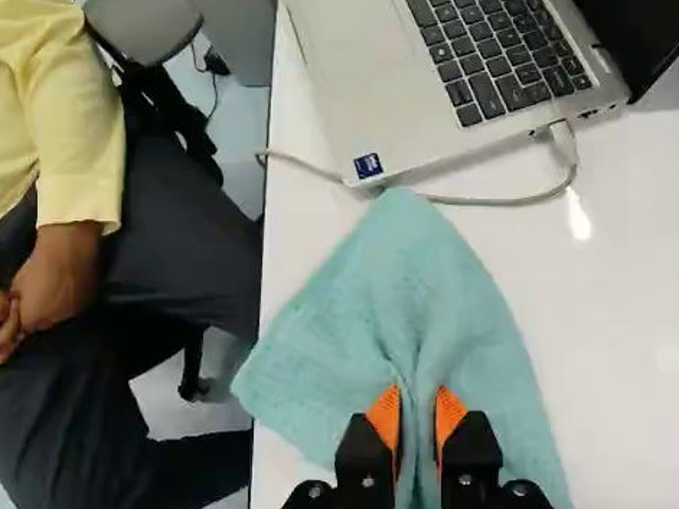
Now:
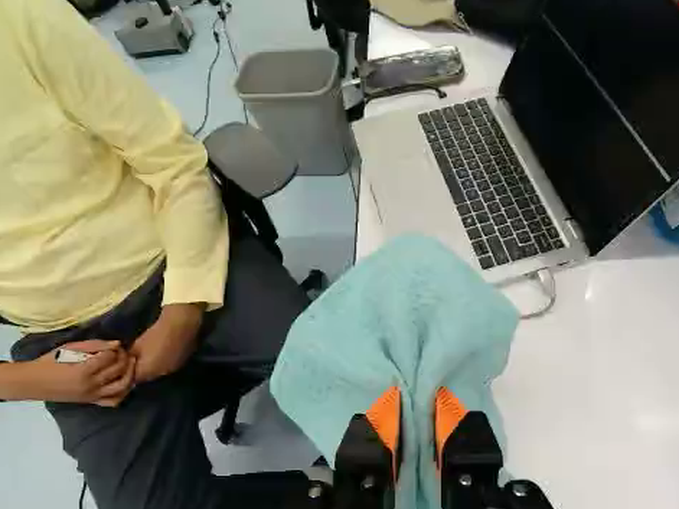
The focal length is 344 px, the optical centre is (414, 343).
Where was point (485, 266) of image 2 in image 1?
[467, 121]
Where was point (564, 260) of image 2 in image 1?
[591, 107]
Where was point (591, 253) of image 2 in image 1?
[633, 95]
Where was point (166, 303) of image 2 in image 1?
[41, 224]
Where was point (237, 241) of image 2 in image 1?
[137, 138]
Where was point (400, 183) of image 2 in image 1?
[335, 5]
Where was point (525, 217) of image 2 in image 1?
[530, 43]
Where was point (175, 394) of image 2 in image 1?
[81, 345]
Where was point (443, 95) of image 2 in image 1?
out of view
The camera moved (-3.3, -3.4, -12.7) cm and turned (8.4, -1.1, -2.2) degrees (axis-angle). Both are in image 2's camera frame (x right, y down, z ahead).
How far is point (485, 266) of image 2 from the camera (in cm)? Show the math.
In image 1: (467, 121)
Lens distortion: small
With the camera's turn undone = (467, 121) rotated by (-8.4, 1.1, 2.2) degrees = (476, 188)
Parallax in y = 188 - 266 = -78 px
Pixels from centre = 188 - 343 = -155 px
Depth = (focal length * move down - pixels from centre * move ahead) / parallax = (344 * (-3.4) - (-155) * (-12.7)) / (-78) = (-1169.6 - 1968.5) / (-78) = -3138.1 / (-78) = 40.2 cm
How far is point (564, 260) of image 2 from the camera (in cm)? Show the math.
In image 1: (591, 107)
Lens distortion: small
With the camera's turn undone = (591, 107) rotated by (-8.4, 1.1, 2.2) degrees = (592, 179)
Parallax in y = 179 - 260 = -81 px
Pixels from centre = 179 - 343 = -164 px
Depth = (focal length * move down - pixels from centre * move ahead) / parallax = (344 * (-3.4) - (-164) * (-12.7)) / (-81) = (-1169.6 - 2082.8) / (-81) = -3252.4 / (-81) = 40.2 cm
